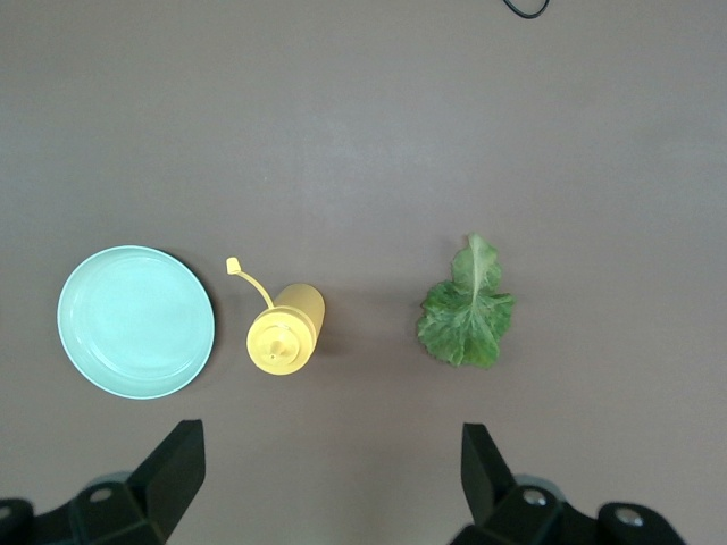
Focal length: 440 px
**Question:** How far should the end effector advance along its axis to be level with the yellow squeeze bottle?
[A] 80.7 centimetres
[B] 23.2 centimetres
[C] 53.3 centimetres
[D] 35.2 centimetres
**Answer:** B

**Question:** How far should the end effector advance along its axis to be level with the green lettuce leaf?
[A] 20.6 centimetres
[B] 136.6 centimetres
[C] 72.7 centimetres
[D] 38.7 centimetres
**Answer:** D

**Question:** How far left or right of the fingertips is the green lettuce leaf?
[A] 13.6 centimetres right
[B] 13.6 centimetres left
**Answer:** A

**Question:** Where is the yellow squeeze bottle left-right relative to the gripper fingers, and how far?
[A] 6.1 centimetres left
[B] 6.1 centimetres right
**Answer:** A

